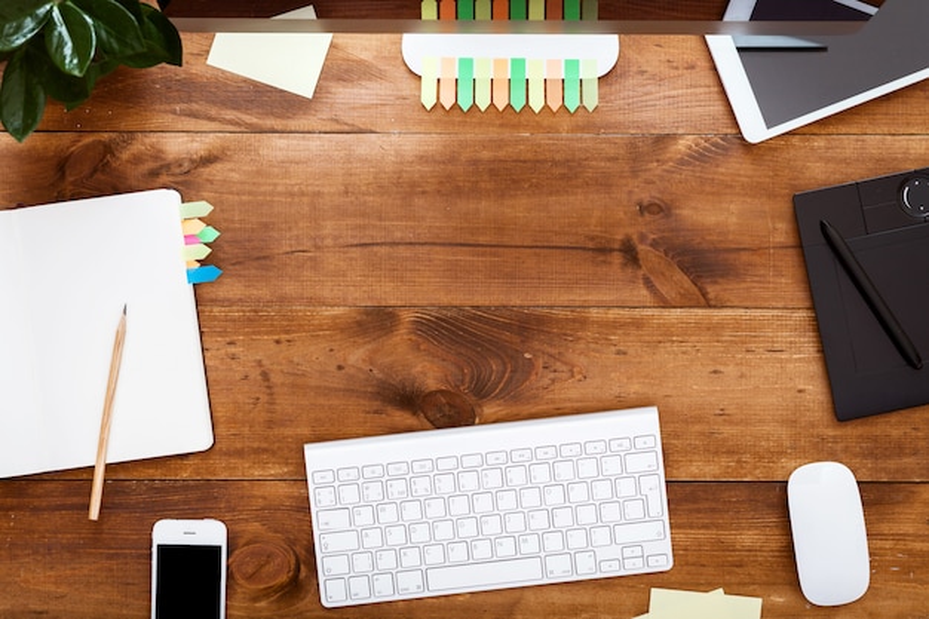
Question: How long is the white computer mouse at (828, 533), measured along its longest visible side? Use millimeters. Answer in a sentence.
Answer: The object referred to as the white computer mouse at (828, 533) is roughly 113 millimeters long.

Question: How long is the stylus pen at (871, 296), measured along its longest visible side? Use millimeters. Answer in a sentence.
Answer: The object referred to as the stylus pen at (871, 296) is roughly 141 millimeters long.

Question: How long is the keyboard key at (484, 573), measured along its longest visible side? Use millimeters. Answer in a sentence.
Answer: The object referred to as the keyboard key at (484, 573) is roughly 90 millimeters long.

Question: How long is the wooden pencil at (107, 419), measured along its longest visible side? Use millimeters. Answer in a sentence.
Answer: The object referred to as the wooden pencil at (107, 419) is roughly 170 millimeters long.

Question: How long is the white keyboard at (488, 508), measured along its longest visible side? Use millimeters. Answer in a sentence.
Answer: The object referred to as the white keyboard at (488, 508) is roughly 280 millimeters long.

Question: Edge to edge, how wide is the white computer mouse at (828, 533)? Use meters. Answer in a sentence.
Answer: The white computer mouse at (828, 533) measures 0.056 meters across.

